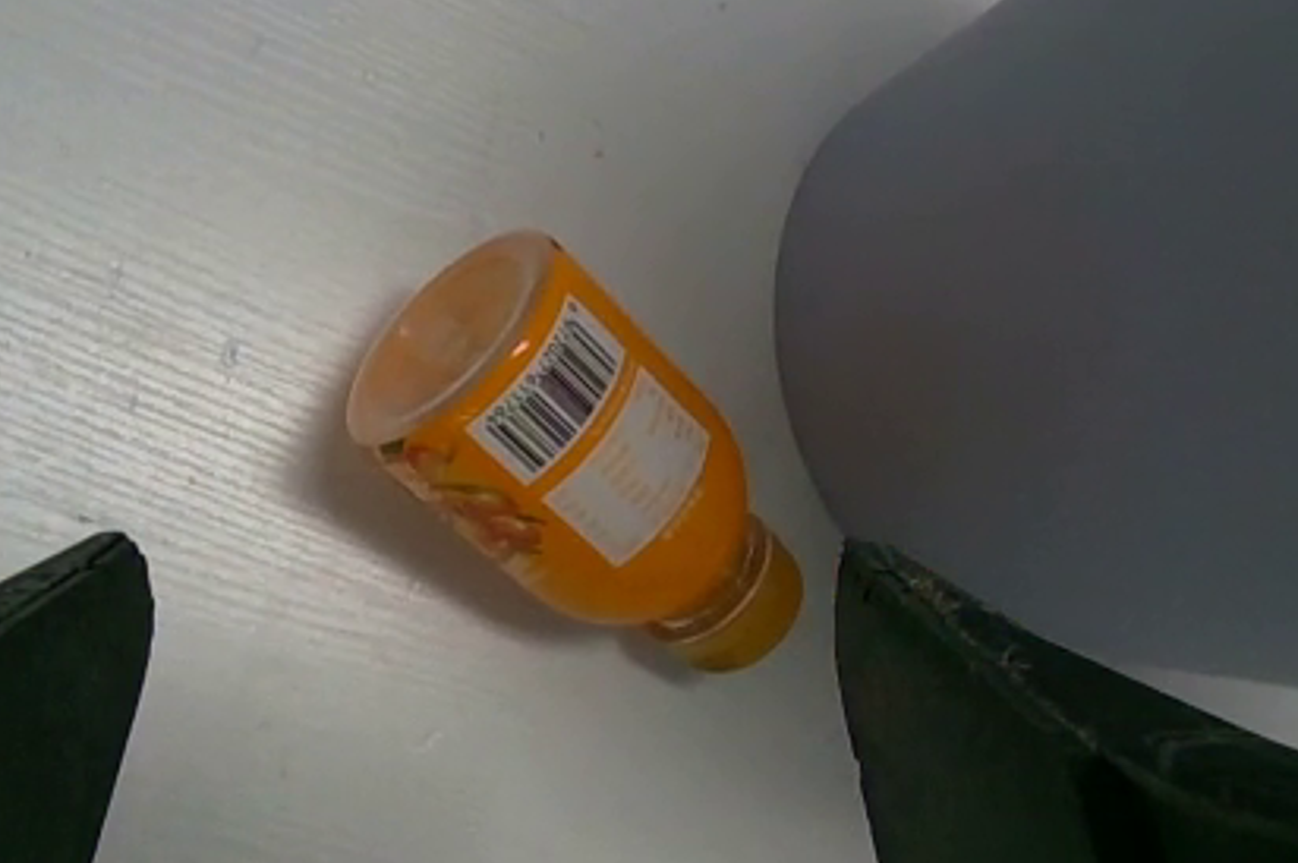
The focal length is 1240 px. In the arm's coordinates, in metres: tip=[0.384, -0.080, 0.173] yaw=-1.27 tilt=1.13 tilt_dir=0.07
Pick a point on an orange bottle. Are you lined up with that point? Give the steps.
Orange bottle: pixel (508, 398)
Spot straight below the gripper: (217, 617)
Error right in the picture ~ 0.041 m
Error up in the picture ~ 0.043 m
Picture right, in the arm's axes = (cos(yaw), sin(yaw)) = (cos(-1.27), sin(-1.27)) = (0.296, -0.955)
Picture up, in the arm's axes = (-sin(yaw), cos(yaw)) = (0.955, 0.296)
Move = error right * picture right + error up * picture up = 0.041 * (0.296, -0.955) + 0.043 * (0.955, 0.296) = (0.053, -0.026) m
Target = tip + move = (0.384, -0.080) + (0.053, -0.026) = (0.437, -0.106) m
Distance to move = sqrt(0.053**2 + (-0.026)**2) = 0.059 m
Lined up (within 0.02 m)? 0.059 >= 0.02, so no
